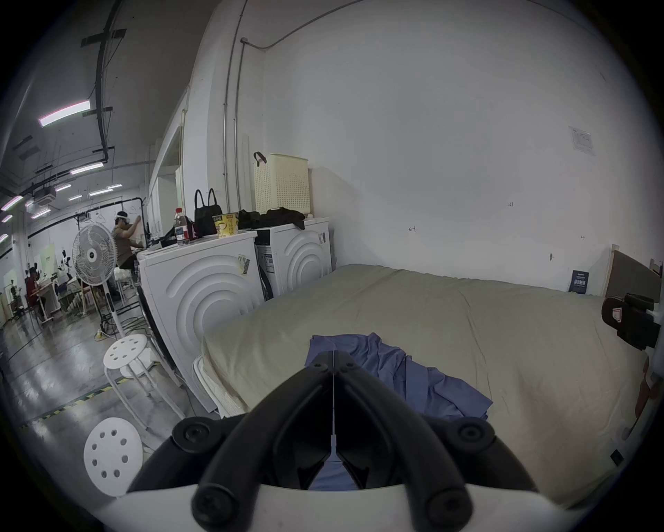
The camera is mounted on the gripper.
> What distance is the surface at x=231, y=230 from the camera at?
0.834 meters
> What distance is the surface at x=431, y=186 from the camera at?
1.070 meters
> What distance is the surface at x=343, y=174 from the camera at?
1.389 meters
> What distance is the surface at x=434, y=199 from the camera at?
1.082 meters
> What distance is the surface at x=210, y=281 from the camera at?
0.732 meters
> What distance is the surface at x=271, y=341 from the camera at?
0.609 meters
